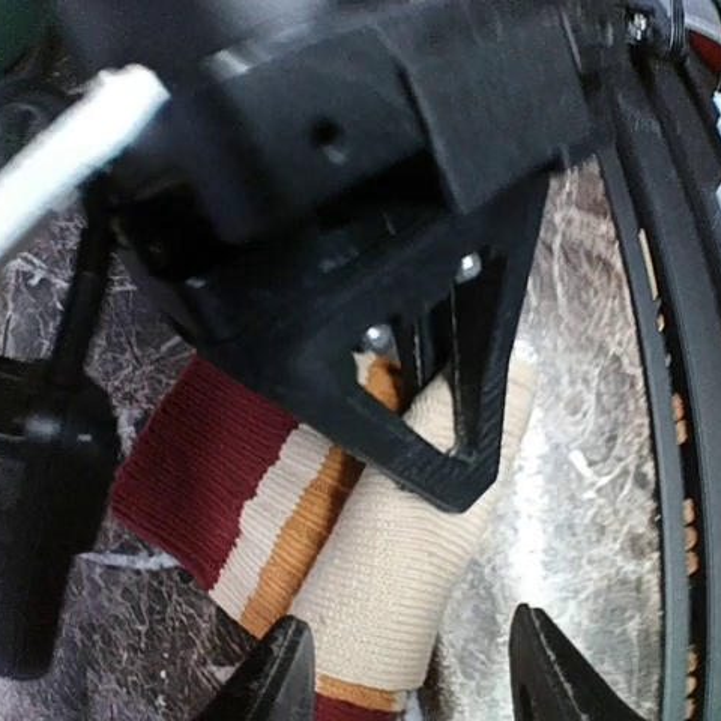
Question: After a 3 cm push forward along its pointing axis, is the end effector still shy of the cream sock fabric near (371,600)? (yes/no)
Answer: No.

